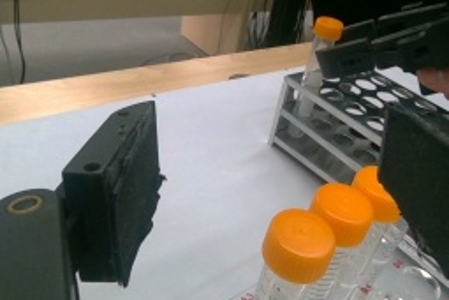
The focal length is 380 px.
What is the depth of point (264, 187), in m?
0.32
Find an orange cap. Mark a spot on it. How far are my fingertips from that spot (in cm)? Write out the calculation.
Where the fingertips would meet: at (264, 130), depth: about 11.2 cm
Orange cap: at (300, 239), depth: about 11.3 cm
Forward = object depth - fingertip depth = 11.3 - 11.2 = 0.1 cm
Right of the fingertips: about 1.1 cm
Down from the fingertips: about 3.2 cm
Distance = sqrt(forward^2 + right^2 + down^2) = sqrt(0.1^2 + 1.1^2 + 3.2^2) = 3.4 cm
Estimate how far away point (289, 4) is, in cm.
152.8
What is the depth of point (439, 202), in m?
0.08
